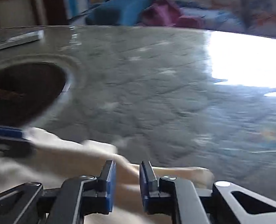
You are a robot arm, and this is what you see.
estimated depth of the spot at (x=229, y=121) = 280 mm.
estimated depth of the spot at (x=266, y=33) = 1466 mm.
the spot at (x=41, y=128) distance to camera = 296 mm.
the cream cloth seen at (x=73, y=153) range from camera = 217 mm.
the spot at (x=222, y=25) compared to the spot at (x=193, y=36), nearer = The spot at (x=193, y=36).
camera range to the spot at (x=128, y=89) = 353 mm.
